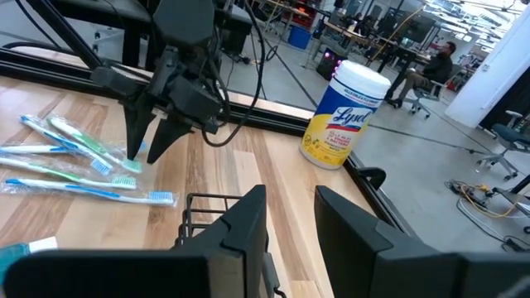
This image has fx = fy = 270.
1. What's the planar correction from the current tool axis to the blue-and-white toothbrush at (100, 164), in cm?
left 24.8 cm, down 9.8 cm
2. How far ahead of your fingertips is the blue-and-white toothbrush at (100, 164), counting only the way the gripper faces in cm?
25.6 cm
